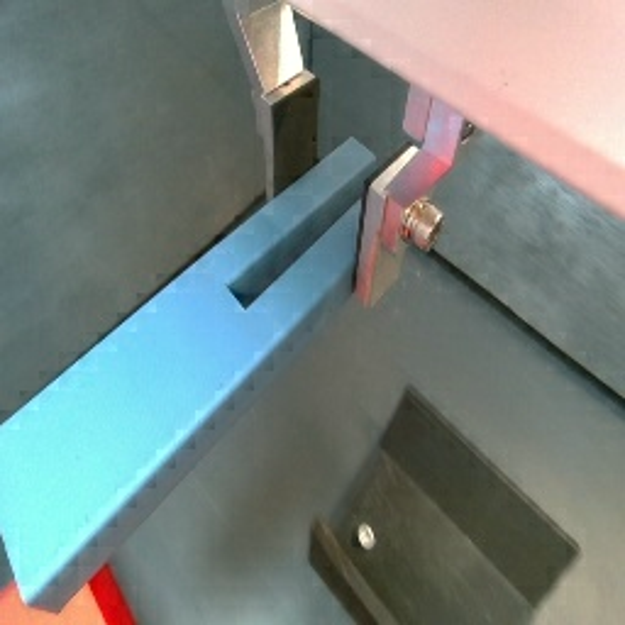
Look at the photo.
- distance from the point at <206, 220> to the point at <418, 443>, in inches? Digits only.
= 9.2
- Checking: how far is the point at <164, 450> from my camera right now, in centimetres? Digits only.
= 9.7
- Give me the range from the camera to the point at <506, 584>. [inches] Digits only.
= 9.3
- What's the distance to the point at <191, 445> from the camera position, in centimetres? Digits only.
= 10.3
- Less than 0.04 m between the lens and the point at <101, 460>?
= No.
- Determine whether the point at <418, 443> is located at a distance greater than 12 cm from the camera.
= Yes.
